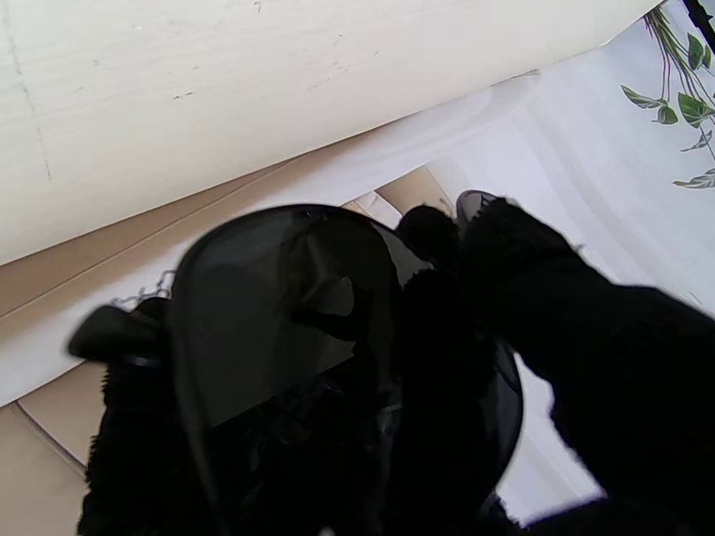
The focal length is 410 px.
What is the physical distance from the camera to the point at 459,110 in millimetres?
602

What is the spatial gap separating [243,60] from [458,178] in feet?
1.277

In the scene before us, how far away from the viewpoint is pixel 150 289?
0.401 m

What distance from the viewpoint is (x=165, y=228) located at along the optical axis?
0.427m

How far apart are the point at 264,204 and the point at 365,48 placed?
8.17 inches

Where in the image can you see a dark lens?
(273,313)

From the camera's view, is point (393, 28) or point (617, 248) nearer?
point (393, 28)

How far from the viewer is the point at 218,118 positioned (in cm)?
31.7

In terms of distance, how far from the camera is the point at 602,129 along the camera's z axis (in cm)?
68.3

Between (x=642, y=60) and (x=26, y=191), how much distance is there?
959 millimetres

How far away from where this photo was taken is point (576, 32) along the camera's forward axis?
585 millimetres

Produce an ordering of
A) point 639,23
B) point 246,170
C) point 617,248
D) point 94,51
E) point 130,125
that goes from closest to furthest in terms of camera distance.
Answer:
point 94,51
point 130,125
point 246,170
point 617,248
point 639,23

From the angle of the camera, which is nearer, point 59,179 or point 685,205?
point 59,179

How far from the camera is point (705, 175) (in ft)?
2.331

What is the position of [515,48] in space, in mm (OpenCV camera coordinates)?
(203, -283, 519)

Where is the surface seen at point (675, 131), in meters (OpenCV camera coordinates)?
(0.577, -0.248, 0.725)

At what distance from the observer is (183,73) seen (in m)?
0.245

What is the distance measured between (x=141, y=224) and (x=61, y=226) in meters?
0.075
